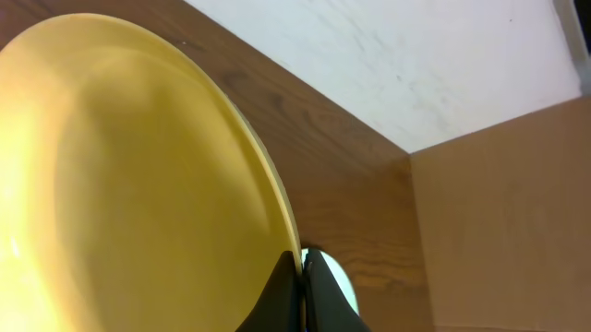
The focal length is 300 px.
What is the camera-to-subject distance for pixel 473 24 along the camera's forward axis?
45.3 centimetres

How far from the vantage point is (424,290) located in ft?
2.11

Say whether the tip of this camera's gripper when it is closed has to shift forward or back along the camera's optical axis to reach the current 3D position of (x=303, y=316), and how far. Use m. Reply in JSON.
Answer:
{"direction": "back", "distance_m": 0.024}

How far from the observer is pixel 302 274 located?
0.258 feet

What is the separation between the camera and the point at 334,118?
60.7cm

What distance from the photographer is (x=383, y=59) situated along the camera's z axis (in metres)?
0.52

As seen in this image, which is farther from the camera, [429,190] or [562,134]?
[429,190]

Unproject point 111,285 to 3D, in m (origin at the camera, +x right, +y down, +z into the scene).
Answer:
(-0.084, 0.056, 0.137)

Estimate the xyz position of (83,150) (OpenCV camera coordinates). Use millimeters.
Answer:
(-96, -7, 137)

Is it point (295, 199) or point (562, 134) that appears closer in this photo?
point (295, 199)

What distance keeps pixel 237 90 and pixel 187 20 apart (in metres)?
0.12

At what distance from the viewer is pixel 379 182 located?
65.3 centimetres

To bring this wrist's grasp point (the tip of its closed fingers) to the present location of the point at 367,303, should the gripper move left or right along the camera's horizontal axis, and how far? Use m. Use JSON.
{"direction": "right", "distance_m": 0.126}

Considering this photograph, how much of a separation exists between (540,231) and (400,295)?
28.9 cm

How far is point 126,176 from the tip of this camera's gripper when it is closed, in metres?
0.09

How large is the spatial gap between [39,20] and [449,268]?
30.84 inches

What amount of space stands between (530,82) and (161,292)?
69.3 centimetres

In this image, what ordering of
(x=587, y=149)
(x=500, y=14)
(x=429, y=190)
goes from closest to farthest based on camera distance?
(x=500, y=14) → (x=587, y=149) → (x=429, y=190)

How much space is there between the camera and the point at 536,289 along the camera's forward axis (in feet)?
1.76

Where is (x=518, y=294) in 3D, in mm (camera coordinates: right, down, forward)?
(421, 242, 553)

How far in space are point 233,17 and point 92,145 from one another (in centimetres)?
38.6

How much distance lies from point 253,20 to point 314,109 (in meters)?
0.19

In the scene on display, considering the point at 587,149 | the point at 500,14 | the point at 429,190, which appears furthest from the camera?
the point at 429,190

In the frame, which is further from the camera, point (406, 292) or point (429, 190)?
point (429, 190)

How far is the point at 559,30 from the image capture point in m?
0.46

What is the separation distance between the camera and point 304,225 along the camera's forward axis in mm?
456

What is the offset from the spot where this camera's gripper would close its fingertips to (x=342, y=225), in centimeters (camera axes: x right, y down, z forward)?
(8.5, 7.0, 42.3)
